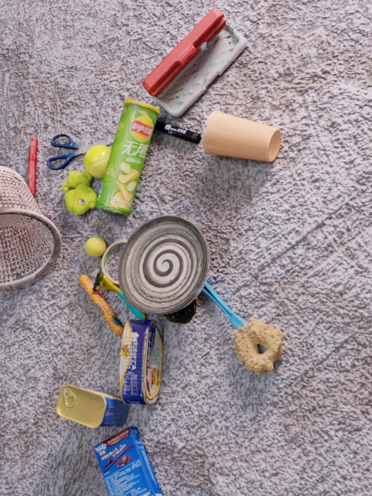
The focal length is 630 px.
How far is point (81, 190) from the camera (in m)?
1.28
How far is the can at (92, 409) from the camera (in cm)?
112.0
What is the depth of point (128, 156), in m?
1.18
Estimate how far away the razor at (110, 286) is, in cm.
117.8
